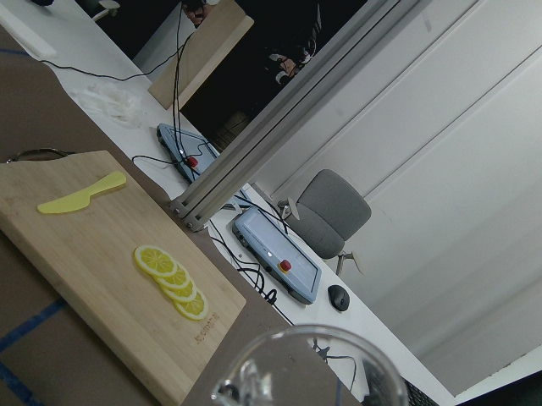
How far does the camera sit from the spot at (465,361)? 2.14m.
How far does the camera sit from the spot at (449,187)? 2.41m.
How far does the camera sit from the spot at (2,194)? 0.41m.
